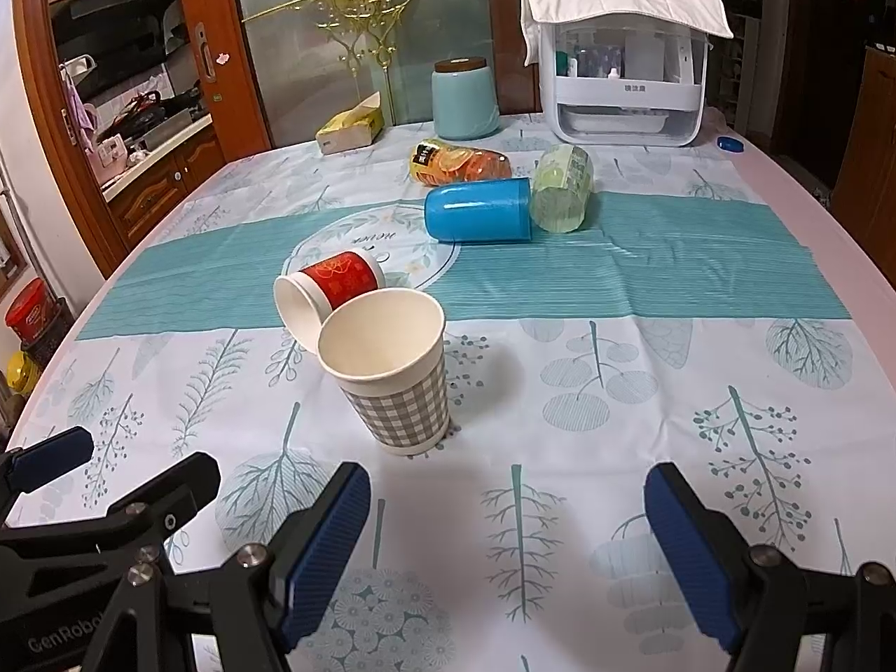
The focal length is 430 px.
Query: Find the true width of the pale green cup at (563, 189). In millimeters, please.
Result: 60
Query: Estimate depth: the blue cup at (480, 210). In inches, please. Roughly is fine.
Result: 15
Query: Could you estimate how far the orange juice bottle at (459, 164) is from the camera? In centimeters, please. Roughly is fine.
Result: 46
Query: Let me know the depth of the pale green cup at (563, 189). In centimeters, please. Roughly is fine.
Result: 40
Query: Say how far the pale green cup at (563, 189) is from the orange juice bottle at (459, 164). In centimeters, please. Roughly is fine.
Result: 14
